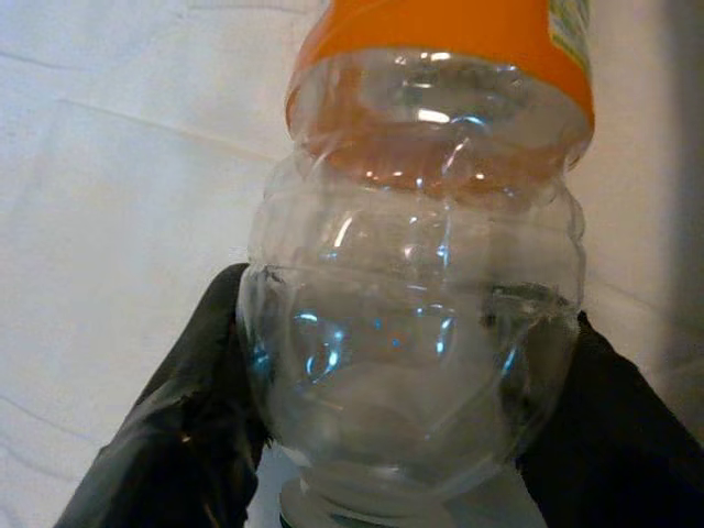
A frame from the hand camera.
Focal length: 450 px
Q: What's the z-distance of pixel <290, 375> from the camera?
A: 69 millimeters
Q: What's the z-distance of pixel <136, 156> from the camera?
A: 136 millimeters
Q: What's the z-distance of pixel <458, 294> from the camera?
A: 68 millimeters
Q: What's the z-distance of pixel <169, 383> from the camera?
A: 62 millimeters
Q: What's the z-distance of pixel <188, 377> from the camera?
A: 62 millimeters
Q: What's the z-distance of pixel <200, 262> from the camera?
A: 125 millimeters
